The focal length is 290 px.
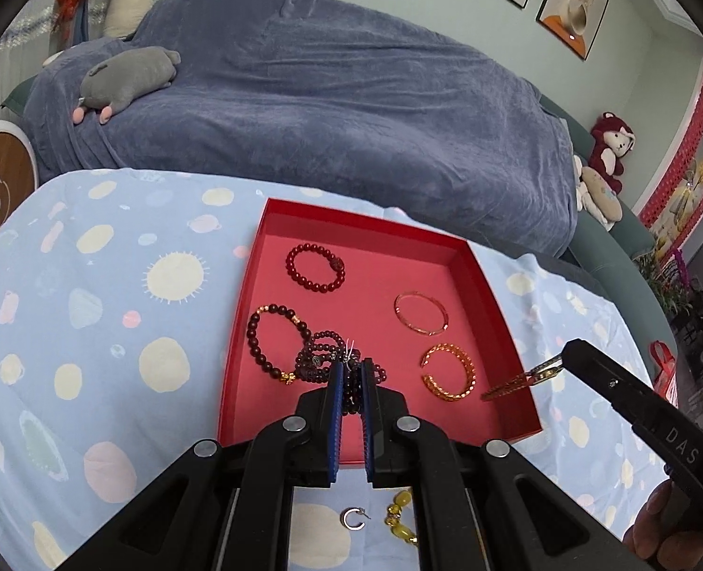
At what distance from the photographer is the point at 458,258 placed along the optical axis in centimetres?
34.8

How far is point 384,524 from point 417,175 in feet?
2.790

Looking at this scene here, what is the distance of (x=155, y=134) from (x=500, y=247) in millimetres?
910

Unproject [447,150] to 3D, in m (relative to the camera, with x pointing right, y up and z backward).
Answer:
(0.351, 0.494, -0.938)

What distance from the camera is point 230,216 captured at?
323mm

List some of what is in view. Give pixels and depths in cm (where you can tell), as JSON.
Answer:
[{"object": "red tray", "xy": [476, 288], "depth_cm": 30.8}, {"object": "gold open bangle", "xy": [448, 373]}, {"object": "brown bead bracelet", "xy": [275, 342]}, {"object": "gold watch", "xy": [523, 381], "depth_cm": 15.6}, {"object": "grey plush toy", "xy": [129, 75]}, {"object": "yellow bead bracelet", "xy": [395, 514]}]

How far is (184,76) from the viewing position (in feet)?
2.658

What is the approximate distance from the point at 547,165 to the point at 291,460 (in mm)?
1481

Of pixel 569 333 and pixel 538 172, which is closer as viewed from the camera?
pixel 569 333

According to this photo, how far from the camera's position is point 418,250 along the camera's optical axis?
13.66 inches

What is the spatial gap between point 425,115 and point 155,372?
1.183 m

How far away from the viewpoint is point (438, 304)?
315 millimetres

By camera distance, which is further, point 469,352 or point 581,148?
point 581,148

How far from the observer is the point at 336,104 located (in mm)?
910

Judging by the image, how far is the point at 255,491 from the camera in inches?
1.99

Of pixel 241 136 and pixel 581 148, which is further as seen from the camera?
pixel 581 148

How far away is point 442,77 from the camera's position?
991 mm

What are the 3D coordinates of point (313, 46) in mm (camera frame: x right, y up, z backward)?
(-148, 940, -851)
